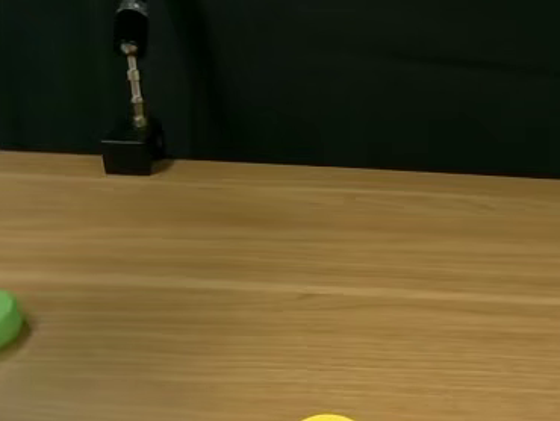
[INFO] distance camera to the spot at (479, 50): 64cm
[INFO] larger camera distance the spot at (495, 114) or the spot at (94, 286): The spot at (495, 114)
[INFO] estimated 3D distance, the spot at (301, 329) to the spot at (94, 286): 15cm
